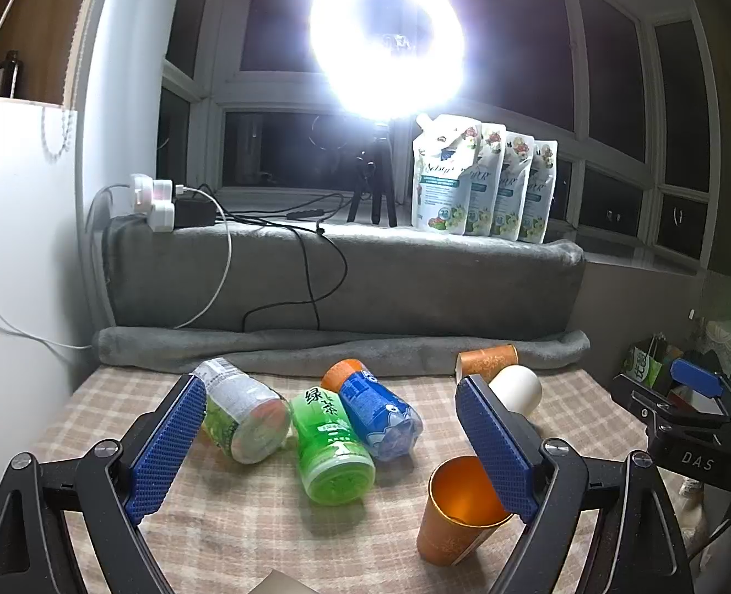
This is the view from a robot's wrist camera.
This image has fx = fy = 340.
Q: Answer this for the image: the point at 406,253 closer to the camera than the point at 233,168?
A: Yes
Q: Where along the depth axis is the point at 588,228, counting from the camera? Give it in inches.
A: Around 54.9 in
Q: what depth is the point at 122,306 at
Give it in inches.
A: Around 16.8 in
